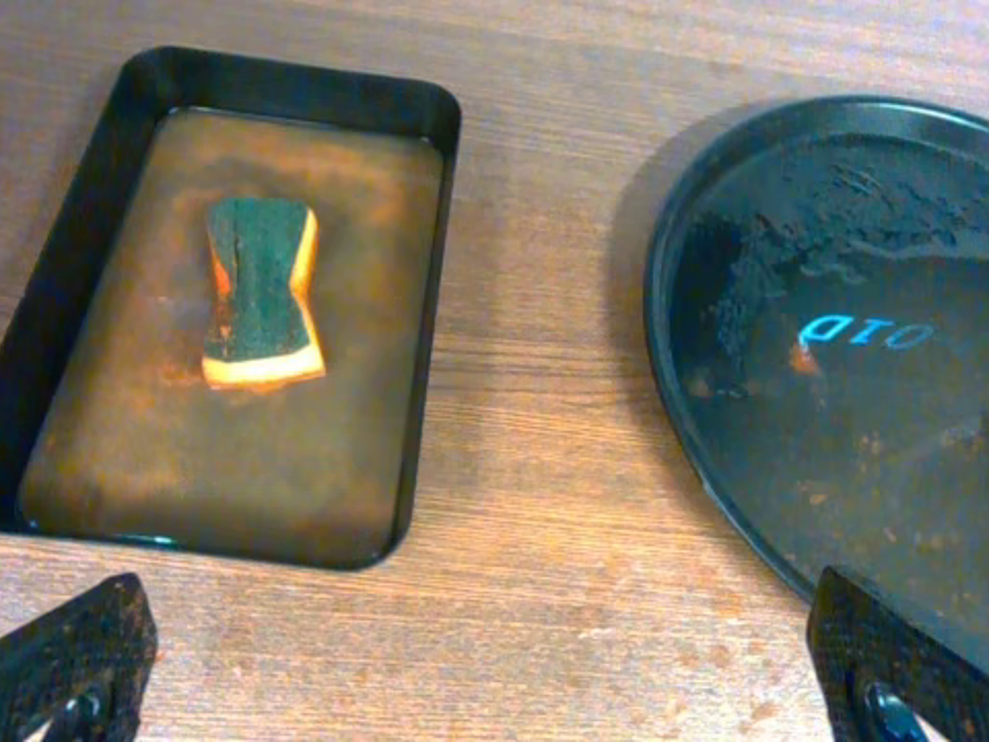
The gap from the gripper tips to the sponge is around 9.6 inches.
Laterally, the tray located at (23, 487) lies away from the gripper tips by 8.2 inches left.
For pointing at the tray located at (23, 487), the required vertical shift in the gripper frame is down.
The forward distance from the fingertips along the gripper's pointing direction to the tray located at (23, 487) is 6.9 inches.
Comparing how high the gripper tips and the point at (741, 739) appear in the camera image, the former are higher.
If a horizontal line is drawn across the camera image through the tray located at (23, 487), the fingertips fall below it.
